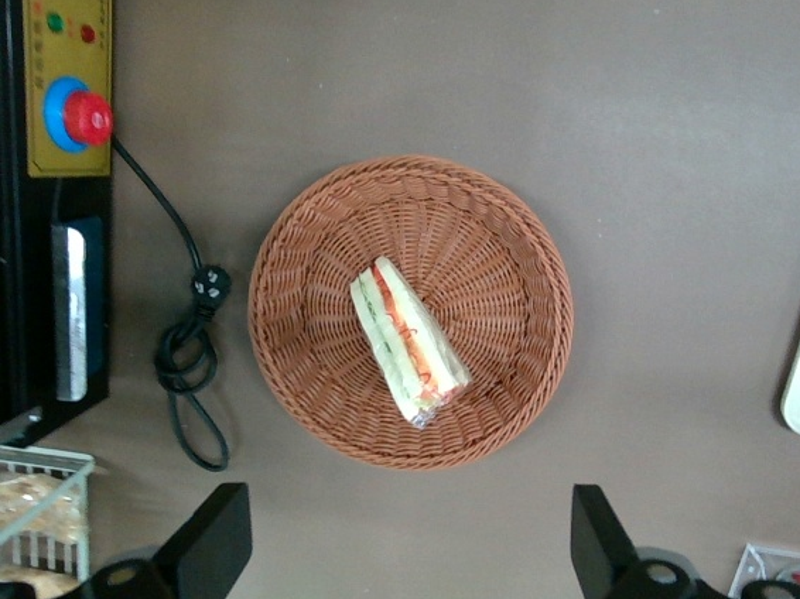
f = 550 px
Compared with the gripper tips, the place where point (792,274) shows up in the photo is higher.
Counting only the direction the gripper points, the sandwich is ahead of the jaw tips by 27.1 cm.
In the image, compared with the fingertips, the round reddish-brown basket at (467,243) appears higher.
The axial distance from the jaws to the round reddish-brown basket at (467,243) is 36.3 cm.
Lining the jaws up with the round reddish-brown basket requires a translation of 2.4 cm right and 6.0 cm up.
